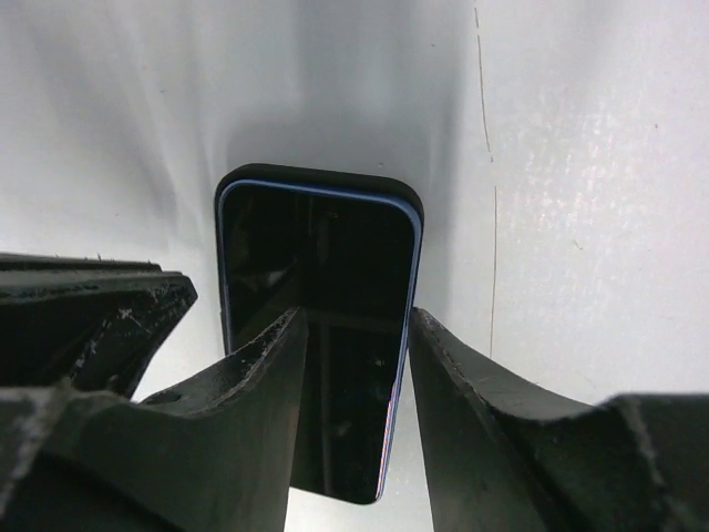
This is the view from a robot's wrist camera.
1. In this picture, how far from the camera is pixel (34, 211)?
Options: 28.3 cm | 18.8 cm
18.8 cm
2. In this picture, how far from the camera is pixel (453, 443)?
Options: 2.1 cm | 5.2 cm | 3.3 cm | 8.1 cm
8.1 cm
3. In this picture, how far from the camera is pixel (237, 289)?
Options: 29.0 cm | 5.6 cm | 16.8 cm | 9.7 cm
16.8 cm
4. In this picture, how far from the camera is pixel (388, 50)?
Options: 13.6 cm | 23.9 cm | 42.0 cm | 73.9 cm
13.6 cm
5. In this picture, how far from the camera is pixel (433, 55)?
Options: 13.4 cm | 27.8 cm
13.4 cm
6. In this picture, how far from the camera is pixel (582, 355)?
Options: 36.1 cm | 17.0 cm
17.0 cm
